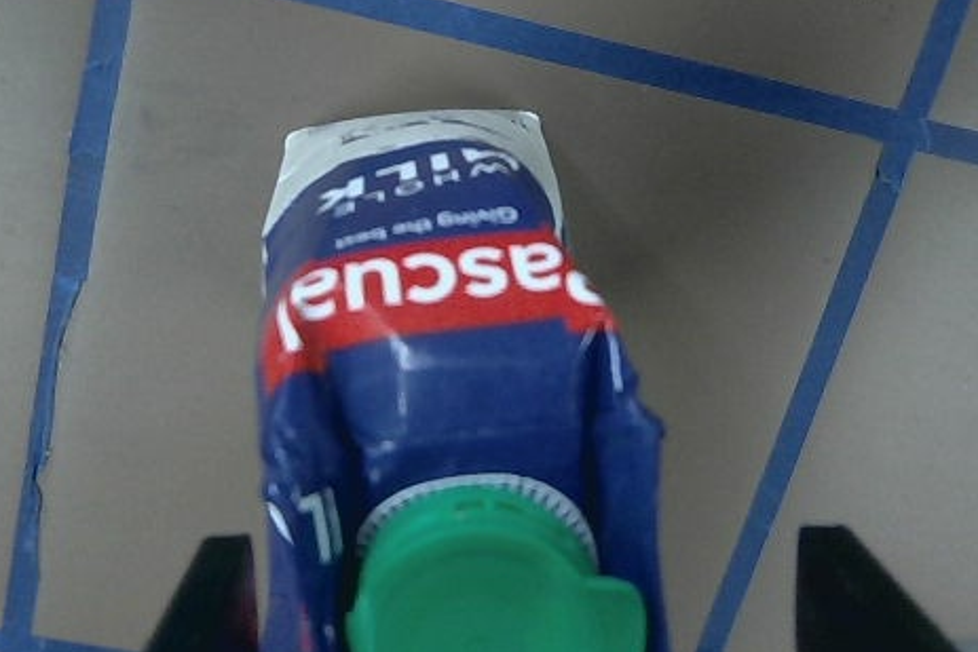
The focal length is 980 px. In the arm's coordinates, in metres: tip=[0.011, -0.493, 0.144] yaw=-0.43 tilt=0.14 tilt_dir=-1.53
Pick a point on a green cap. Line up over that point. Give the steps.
Green cap: at (489, 612)
Where the gripper would land: (460, 294)
Offset right in the picture ≈ -0.010 m, ignoring height (the point only appears right of the landing spot because of the viewpoint)
Offset up in the picture ≈ 0.023 m, ignoring height (the point only appears below the landing spot because of the viewpoint)
Picture right, in the arm's axes = (cos(yaw), sin(yaw)) = (cos(-0.43), sin(-0.43)) = (0.909, -0.417)
Picture up, in the arm's axes = (-sin(yaw), cos(yaw)) = (0.417, 0.909)
Move = offset right × picture right + offset up × picture up = -0.010 × (0.909, -0.417) + 0.023 × (0.417, 0.909) = (0.001, 0.025) m
New position = tip + move = (0.011, -0.493) + (0.001, 0.025) = (0.012, -0.468) m
Length of the move = √(0.001² + 0.025²) = 0.025 m
Lined up before the move (within 0.02 m)? 0.025 ≥ 0.02, so no
